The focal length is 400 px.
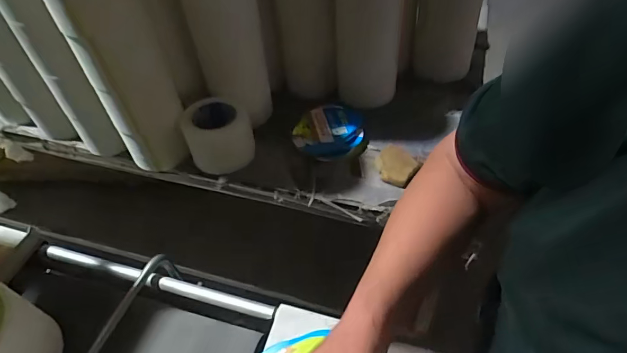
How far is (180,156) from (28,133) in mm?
416

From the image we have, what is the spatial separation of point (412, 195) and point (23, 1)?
0.637 metres

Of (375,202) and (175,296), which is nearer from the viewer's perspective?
(175,296)

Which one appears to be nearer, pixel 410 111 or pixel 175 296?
pixel 175 296

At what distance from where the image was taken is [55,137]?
903 mm

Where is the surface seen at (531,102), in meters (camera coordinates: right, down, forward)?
(0.161, -0.055, 0.299)

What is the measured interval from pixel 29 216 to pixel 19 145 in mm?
546

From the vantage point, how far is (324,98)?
108.9cm

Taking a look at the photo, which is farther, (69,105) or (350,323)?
(69,105)

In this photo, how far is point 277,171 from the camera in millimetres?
799

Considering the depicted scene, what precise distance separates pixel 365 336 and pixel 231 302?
0.256 metres

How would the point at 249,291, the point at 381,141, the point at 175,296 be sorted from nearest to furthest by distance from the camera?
the point at 175,296 → the point at 381,141 → the point at 249,291

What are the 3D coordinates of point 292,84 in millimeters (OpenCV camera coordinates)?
(-58, -256, 1116)

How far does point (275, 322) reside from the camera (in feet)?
1.578

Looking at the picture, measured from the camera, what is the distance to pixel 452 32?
2.997 feet

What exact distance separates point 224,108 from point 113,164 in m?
0.299

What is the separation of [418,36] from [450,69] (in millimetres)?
130

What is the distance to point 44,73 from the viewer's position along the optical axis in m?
0.722

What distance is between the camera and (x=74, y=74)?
2.312ft

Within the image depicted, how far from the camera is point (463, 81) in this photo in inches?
36.75

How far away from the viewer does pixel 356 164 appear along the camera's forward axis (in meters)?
0.801

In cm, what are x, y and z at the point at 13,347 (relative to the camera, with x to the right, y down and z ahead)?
(-30.2, 17.2, 40.6)

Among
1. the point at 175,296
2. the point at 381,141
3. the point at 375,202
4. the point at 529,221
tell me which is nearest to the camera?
the point at 529,221
